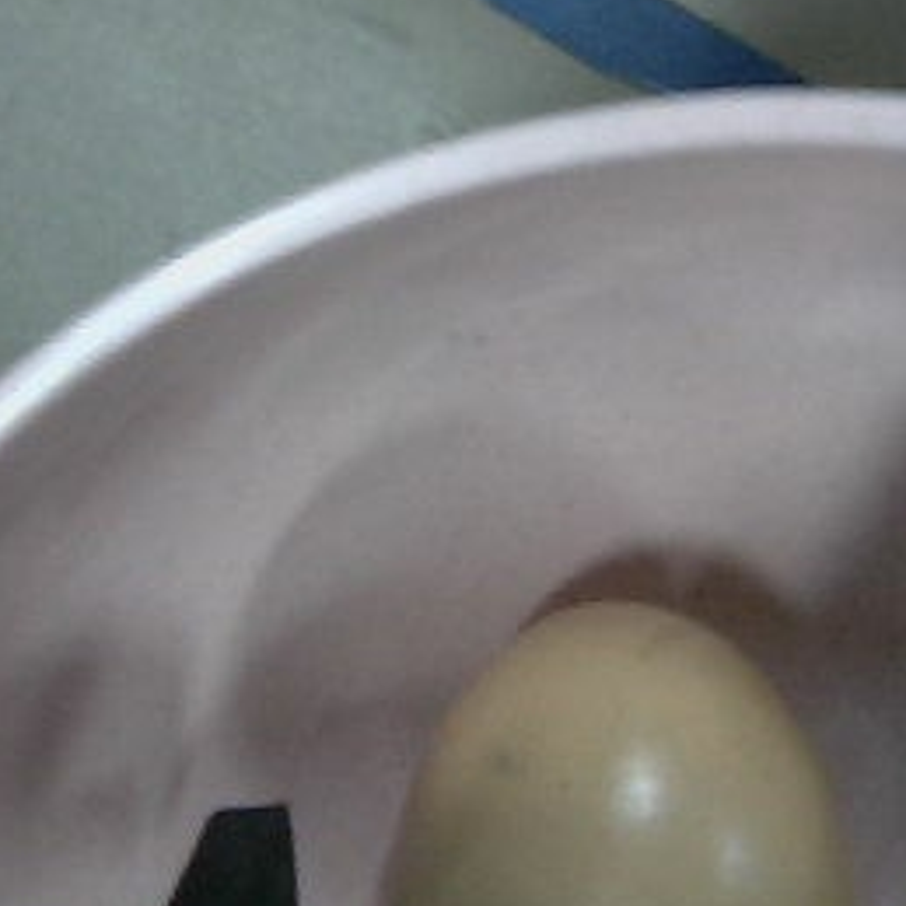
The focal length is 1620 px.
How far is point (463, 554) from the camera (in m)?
0.163
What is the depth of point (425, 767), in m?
0.151
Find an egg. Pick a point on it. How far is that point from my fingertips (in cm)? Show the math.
Where the fingertips would meet: at (709, 867), depth ≈ 16.0 cm
Egg: at (617, 876), depth ≈ 14.1 cm
Ahead = object depth - fingertip depth = 14.1 - 16.0 = -1.9 cm
Right of the fingertips ≈ -0.9 cm
Down from the fingertips ≈ -0.6 cm
Total distance = √(ahead² + right² + down²) = √((-1.9)² + (-0.9)² + (-0.6)²) = 2.2 cm
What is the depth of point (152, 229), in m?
0.169
